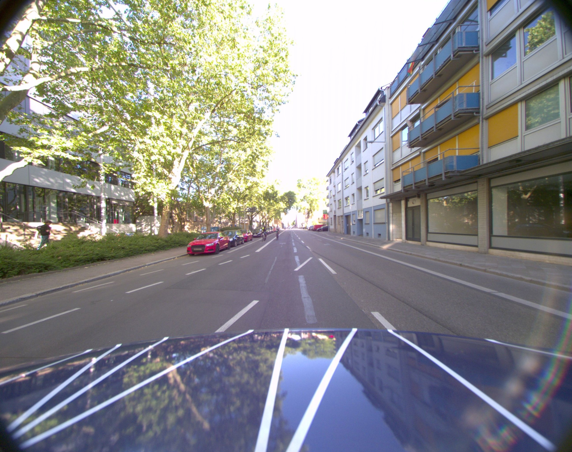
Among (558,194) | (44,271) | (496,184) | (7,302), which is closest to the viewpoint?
(7,302)

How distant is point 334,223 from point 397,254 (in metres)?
28.6

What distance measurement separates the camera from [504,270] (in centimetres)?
660

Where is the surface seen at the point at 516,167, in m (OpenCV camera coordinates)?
(7.89, -2.10, 6.92)

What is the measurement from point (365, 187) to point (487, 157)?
14102 millimetres

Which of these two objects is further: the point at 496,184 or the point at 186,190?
the point at 186,190

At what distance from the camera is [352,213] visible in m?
28.2

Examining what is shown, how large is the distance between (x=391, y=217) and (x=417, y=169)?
185 inches

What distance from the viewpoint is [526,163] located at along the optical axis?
693cm

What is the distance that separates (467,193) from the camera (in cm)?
994

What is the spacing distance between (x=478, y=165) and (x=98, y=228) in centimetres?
3272

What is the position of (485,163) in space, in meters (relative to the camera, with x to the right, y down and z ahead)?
(8.73, -2.84, 8.83)

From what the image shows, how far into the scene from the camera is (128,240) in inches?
475

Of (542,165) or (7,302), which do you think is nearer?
(7,302)

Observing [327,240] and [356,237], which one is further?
[356,237]

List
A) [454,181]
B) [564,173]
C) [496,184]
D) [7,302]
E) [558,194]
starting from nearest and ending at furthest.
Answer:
[7,302], [564,173], [496,184], [454,181], [558,194]

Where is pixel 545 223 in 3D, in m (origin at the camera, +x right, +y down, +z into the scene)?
(16.28, -0.32, 12.67)

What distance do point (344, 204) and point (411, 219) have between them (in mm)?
17776

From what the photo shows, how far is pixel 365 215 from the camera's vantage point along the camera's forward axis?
23137 mm

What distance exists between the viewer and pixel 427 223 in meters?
12.8

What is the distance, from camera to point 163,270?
8.85 meters

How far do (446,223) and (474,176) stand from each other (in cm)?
483

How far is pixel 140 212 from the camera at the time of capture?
33.9 metres
